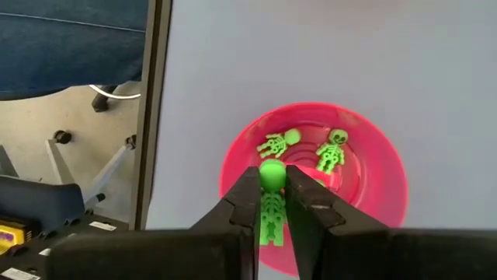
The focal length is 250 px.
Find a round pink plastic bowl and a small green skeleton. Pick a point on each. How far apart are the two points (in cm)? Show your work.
Round pink plastic bowl: pixel (368, 181), depth ≈ 18.8 cm
Small green skeleton: pixel (330, 152), depth ≈ 18.5 cm
Offset in the image plane ≈ 3.7 cm
Depth offset = 18.8 − 18.5 = 0.3 cm
Straight-line distance = √(offset in the image plane² + depth offset²) = √(3.7² + 0.3²) = 3.7 cm
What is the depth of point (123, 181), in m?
1.110
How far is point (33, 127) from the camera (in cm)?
117.9
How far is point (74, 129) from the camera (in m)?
1.137
